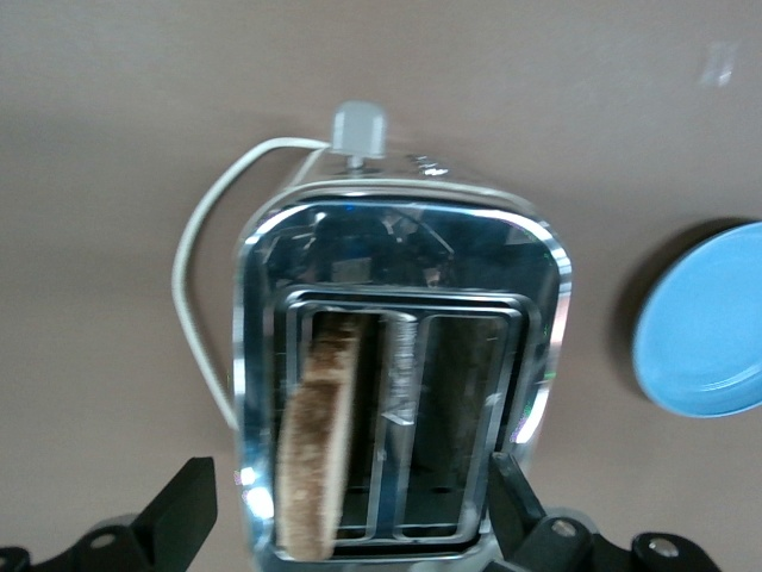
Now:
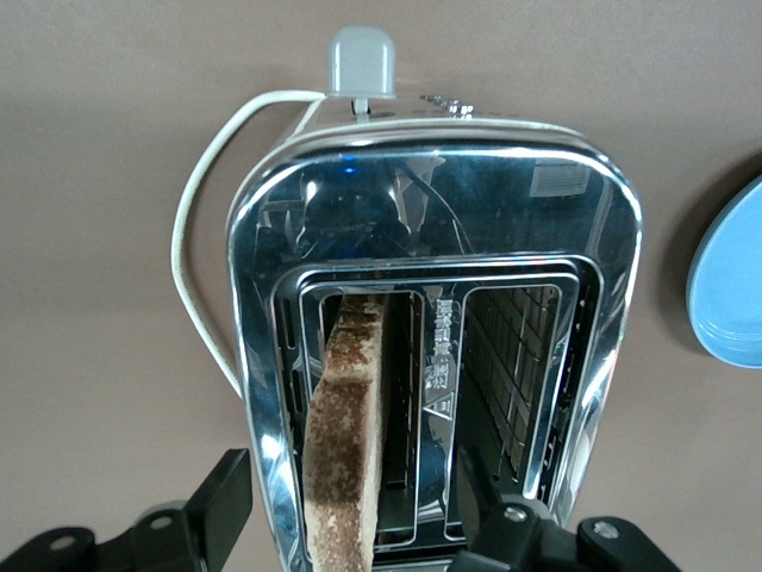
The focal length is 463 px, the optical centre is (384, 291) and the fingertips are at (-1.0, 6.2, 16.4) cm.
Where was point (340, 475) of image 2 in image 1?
[311, 455]
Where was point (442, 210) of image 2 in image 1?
[412, 250]
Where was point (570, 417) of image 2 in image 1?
[508, 434]
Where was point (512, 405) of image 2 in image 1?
[462, 421]
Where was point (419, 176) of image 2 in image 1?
[396, 223]
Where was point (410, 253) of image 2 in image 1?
[384, 282]
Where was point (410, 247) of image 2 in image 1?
[385, 277]
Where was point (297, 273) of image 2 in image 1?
[291, 291]
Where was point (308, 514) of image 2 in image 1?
[281, 488]
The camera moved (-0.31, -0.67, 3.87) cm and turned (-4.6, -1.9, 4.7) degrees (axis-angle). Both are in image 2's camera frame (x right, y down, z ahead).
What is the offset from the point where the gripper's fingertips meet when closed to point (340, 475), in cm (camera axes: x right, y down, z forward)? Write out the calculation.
In image 1: (311, 455)
Lens distortion: small
Corrected for the turn = (311, 455) rotated by (4.6, 1.9, -4.7) degrees = (340, 418)
Disparity in y = 418 - 475 = -57 px
Pixels from centre = 418 - 291 = 127 px
Depth = (focal length * move down - pixels from centre * move ahead) / disparity = (463 * (-0.67) - 127 * 3.87) / (-57) = (-310.21 - 491.49) / (-57) = -801.7 / (-57) = 14.1 cm
Right of the camera = (x - centre x) * depth / focal length = (340 - 384) * 14.1 / 463 = -1.3 cm
Down from the camera = (y - centre y) * depth / focal length = (475 - 291) * 14.1 / 463 = 5.6 cm
From the fingertips = (right, down, depth) - fingertips = (-1.3, 5.6, 14.1) - (-1.0, 6.2, 16.4) = (-0.3, -0.6, -2.3) cm
If I closed now, would that point be between the fingertips? yes
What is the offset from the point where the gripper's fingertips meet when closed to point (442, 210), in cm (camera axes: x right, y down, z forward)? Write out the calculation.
In image 1: (412, 250)
Lens distortion: small
Corrected for the turn = (412, 250) rotated by (4.6, 1.9, -4.7) degrees = (423, 209)
Disparity in x = 423 - 442 = -19 px
Pixels from centre = 423 - 384 = 39 px
Depth = (focal length * move right - pixels from centre * move ahead) / disparity = (463 * (-0.31) - 39 * 3.87) / (-19) = (-143.53 - 150.93) / (-19) = -294.46 / (-19) = 15.5 cm
Right of the camera = (x - centre x) * depth / focal length = (442 - 384) * 15.5 / 463 = 1.9 cm
Down from the camera = (y - centre y) * depth / focal length = (210 - 291) * 15.5 / 463 = -2.7 cm
From the fingertips = (right, down, depth) - fingertips = (1.9, -2.7, 15.5) - (-1.0, 6.2, 16.4) = (2.9, -8.9, -0.9) cm
If I closed now, would that point be between the fingertips? no
